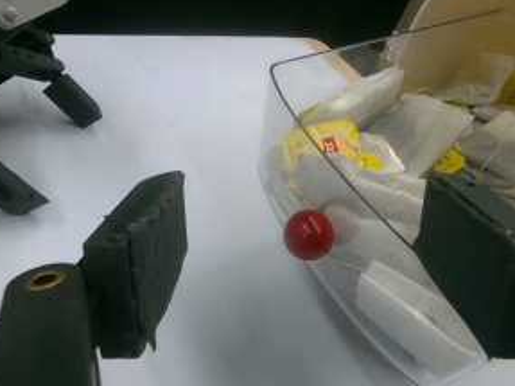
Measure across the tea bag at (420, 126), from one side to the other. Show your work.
Real size: about 3.3 cm
Edges: (396, 102), (443, 149)
Size in pixels = sqrt((443 - 396)^2 + (149 - 102)^2) = 66 px
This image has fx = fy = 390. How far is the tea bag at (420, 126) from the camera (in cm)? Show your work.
Depth = focal length * real size / size in pixels = 390 * 3.3 / 66 = 19.5 cm
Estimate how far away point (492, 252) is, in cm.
7.3
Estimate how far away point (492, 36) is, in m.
0.206
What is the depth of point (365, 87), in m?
0.181
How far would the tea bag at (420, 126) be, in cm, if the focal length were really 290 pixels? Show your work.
Depth = focal length * real size / size in pixels = 290 * 3.3 / 66 = 14.5 cm
